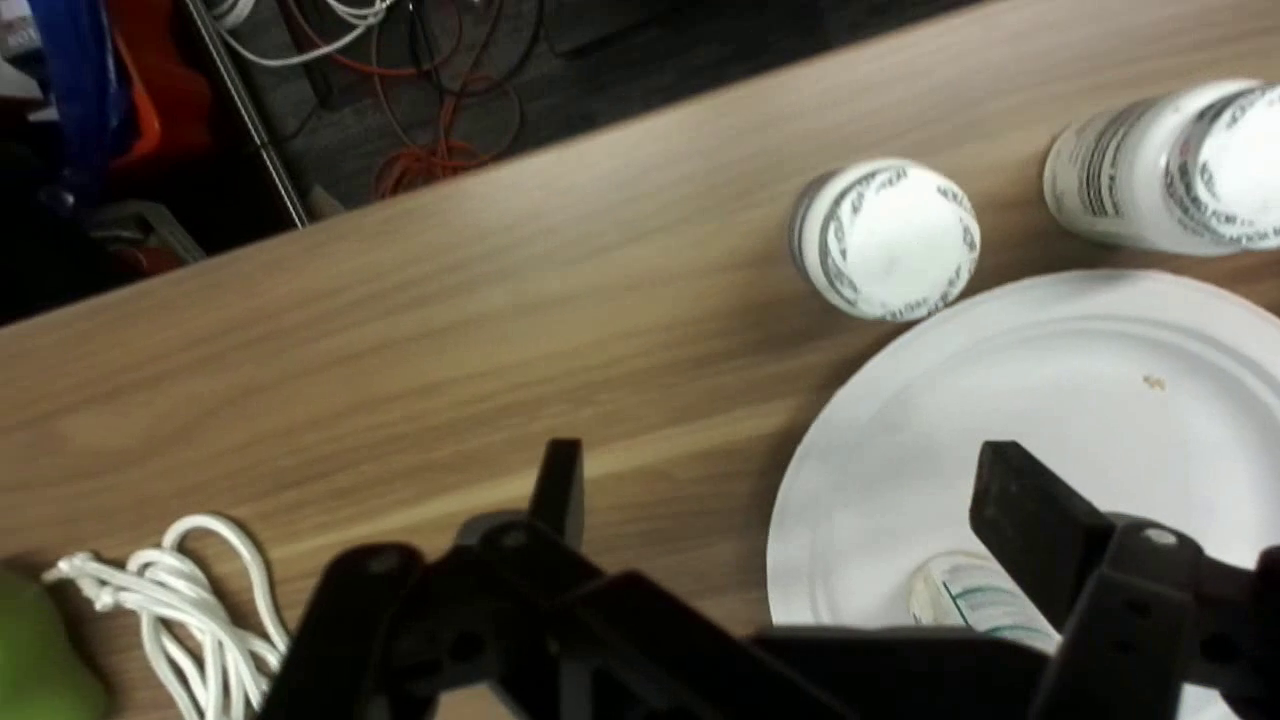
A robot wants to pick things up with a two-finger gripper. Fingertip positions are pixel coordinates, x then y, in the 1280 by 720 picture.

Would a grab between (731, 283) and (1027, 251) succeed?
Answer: Yes

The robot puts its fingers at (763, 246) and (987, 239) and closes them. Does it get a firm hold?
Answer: Yes

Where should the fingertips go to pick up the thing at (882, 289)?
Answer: [[840, 341], [906, 128]]

